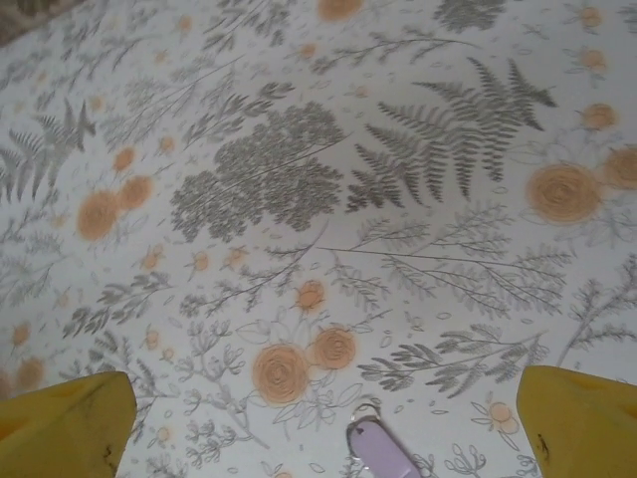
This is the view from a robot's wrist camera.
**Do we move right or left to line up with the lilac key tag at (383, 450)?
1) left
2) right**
2

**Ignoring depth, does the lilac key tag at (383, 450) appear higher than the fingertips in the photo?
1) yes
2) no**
2

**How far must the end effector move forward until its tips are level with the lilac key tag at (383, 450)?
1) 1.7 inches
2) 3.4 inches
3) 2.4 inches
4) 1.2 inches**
2

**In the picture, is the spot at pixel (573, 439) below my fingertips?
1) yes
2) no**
1

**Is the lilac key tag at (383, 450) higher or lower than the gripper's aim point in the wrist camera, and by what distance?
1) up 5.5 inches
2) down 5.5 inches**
2

